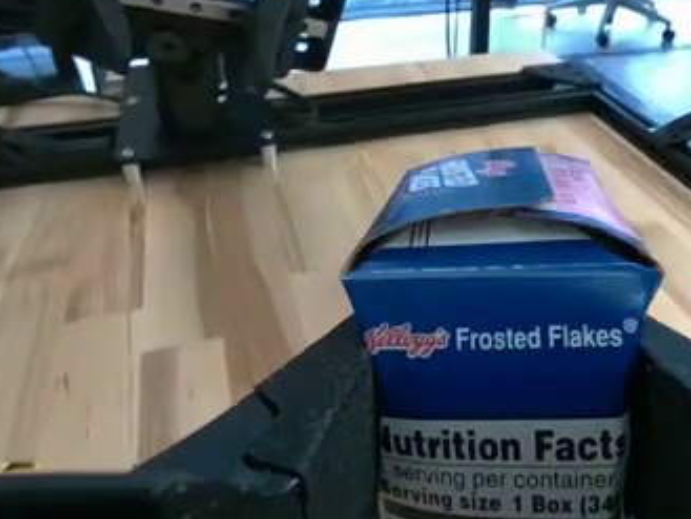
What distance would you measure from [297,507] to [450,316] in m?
0.031

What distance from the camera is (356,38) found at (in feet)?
10.892

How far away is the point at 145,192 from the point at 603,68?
3.000 meters

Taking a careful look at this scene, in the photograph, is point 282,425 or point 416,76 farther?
point 416,76

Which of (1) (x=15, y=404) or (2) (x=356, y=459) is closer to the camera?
(2) (x=356, y=459)

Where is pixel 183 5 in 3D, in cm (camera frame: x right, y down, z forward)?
(-8.5, -13.6, 37.0)

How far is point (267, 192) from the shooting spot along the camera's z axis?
539mm

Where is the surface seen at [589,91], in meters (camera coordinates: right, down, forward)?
(0.240, -0.165, 0.637)

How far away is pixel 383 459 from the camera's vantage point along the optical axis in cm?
9.4

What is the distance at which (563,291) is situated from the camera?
8.0cm

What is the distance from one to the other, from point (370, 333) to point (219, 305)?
350mm

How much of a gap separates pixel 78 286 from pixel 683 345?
1.396 ft

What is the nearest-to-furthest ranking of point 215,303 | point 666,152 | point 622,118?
1. point 215,303
2. point 666,152
3. point 622,118

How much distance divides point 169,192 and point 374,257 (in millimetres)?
481

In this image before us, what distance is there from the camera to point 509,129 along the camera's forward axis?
61.2 cm

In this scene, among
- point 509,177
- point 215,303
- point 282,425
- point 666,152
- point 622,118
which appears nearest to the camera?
point 282,425

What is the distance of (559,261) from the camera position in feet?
0.266

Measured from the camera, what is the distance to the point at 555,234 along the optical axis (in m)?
0.085

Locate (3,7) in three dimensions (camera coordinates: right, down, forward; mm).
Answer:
(-167, -125, 351)

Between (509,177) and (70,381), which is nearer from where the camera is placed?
(509,177)

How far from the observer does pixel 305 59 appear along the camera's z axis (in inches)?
16.19

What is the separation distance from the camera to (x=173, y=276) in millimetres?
456
